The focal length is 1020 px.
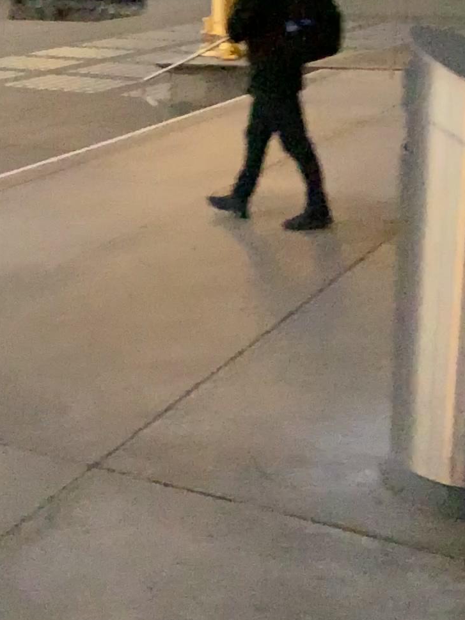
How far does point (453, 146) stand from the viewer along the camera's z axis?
2.52m

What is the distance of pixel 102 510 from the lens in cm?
290

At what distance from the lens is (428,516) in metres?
2.83

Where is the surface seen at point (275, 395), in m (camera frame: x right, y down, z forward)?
(0.15, 0.30, 3.60)

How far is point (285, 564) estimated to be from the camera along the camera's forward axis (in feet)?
8.65

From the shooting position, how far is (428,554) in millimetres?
2657

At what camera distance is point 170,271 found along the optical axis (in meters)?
4.90

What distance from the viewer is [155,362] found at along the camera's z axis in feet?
12.8

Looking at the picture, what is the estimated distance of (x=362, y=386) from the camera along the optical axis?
144 inches

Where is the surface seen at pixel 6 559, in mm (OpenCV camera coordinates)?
(-598, 661, 2674)

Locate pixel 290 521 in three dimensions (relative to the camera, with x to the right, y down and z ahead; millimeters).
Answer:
(160, 587, 2833)

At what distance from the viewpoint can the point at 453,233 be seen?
2.57 m
